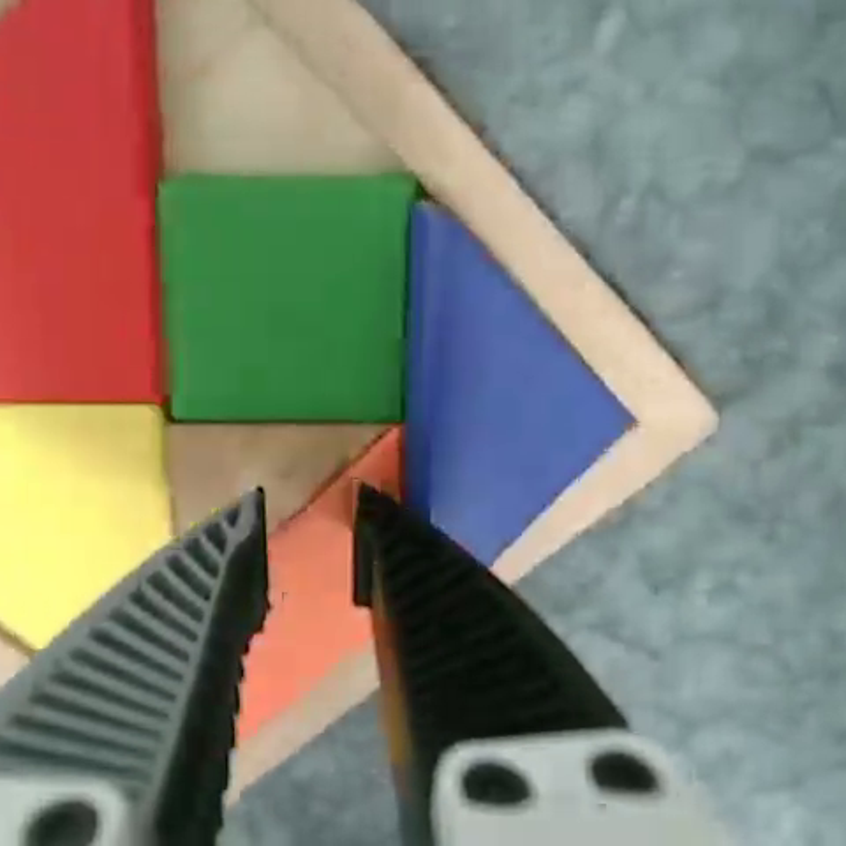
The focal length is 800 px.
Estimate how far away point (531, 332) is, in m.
0.115
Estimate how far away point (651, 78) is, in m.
0.106
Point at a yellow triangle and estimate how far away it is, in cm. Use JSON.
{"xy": [25, 506], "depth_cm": 12.8}
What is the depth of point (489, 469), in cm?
12.3
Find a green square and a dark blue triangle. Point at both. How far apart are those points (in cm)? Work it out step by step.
Green square: at (284, 265), depth ~ 11.2 cm
Dark blue triangle: at (512, 415), depth ~ 12.0 cm
Offset in the image plane ~ 3.9 cm
Depth offset = 12.0 - 11.2 = 0.8 cm
Total distance = sqrt(offset in the image plane**2 + depth offset**2) = sqrt(3.9**2 + 0.8**2) = 4.0 cm
